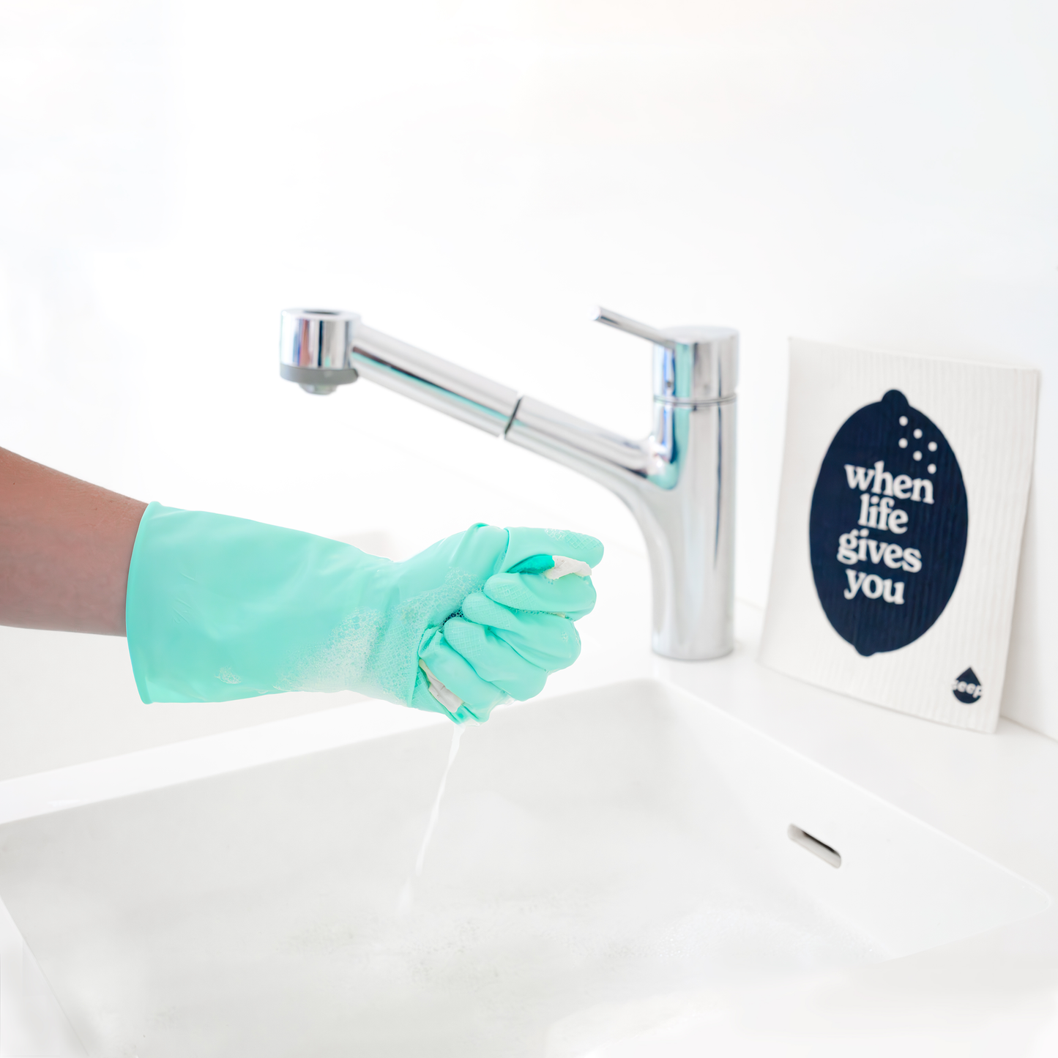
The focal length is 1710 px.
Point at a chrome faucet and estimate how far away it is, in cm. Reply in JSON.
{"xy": [629, 468], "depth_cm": 107.5}
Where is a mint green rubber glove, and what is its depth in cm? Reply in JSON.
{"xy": [349, 613], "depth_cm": 88.0}
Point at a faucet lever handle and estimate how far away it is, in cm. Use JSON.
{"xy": [632, 327], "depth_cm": 101.9}
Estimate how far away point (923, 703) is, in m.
1.02
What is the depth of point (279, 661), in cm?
88.5
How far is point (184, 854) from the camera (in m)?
0.97
